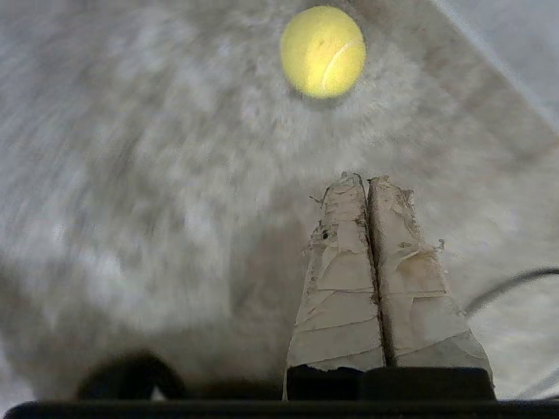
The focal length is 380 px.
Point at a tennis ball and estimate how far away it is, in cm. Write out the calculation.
Location: (322, 50)
Edge pixels: (280, 54), (366, 49)
Span in the image = √((366 - 280)² + (54 - 49)²) = 86 px
Real span ≈ 6.4 cm
Depth = focal length × real span / span in the image = 380 × 6.4 / 86 = 28.3 cm
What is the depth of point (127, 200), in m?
0.385
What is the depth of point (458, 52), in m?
0.324
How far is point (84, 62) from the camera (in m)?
0.318
